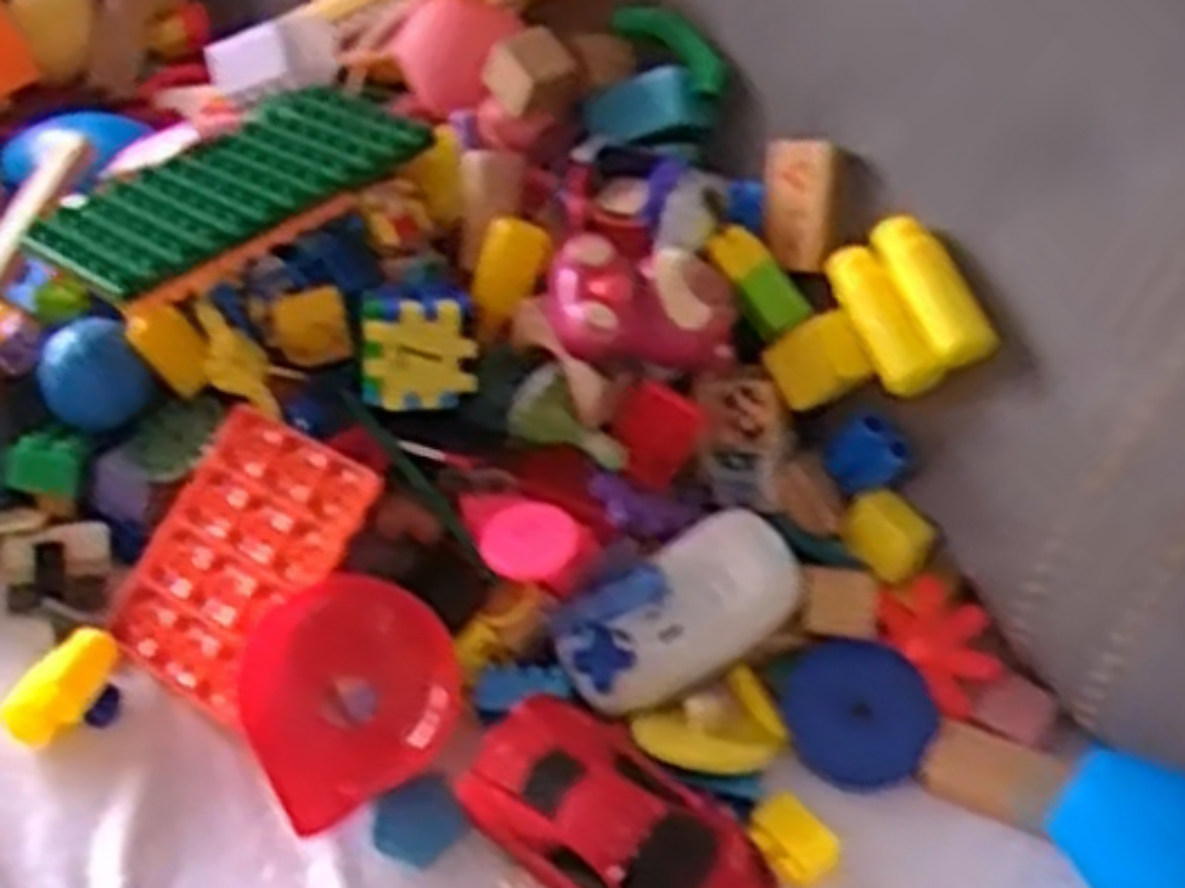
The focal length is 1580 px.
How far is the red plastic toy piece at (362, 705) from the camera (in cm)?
67.8
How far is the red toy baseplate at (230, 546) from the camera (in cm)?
72.5
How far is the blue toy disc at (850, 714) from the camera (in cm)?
68.3
